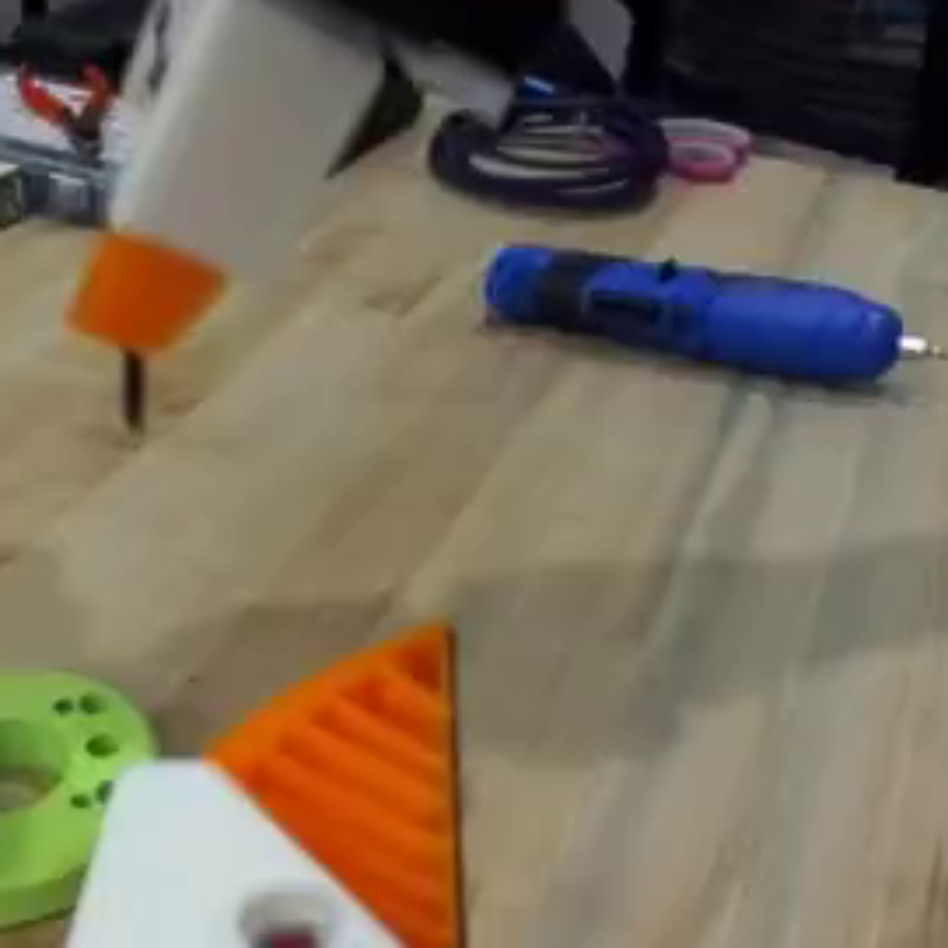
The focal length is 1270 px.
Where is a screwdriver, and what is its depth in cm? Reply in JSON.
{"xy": [792, 330], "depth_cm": 60.7}
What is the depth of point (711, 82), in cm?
166.1
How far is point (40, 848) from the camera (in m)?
0.340
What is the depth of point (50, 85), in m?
0.790
